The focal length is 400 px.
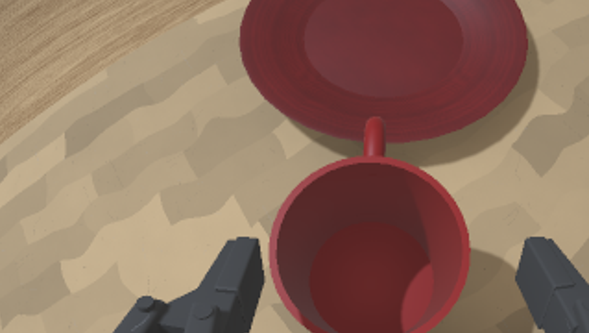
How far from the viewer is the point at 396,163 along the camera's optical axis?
0.15 metres

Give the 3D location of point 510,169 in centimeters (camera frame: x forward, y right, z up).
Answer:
(22.8, 13.6, -0.4)

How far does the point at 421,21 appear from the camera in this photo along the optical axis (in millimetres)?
287

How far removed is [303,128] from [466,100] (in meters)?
0.11

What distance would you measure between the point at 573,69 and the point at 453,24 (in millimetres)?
104

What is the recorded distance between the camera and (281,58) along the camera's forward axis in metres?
0.28

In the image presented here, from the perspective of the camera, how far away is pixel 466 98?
0.24 metres

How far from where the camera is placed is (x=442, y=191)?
14.6 centimetres

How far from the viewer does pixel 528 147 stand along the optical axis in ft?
0.76

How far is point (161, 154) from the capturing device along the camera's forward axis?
11.03 inches

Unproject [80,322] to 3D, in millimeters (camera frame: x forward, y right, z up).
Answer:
(236, -150, -107)

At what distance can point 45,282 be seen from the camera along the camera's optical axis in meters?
0.25
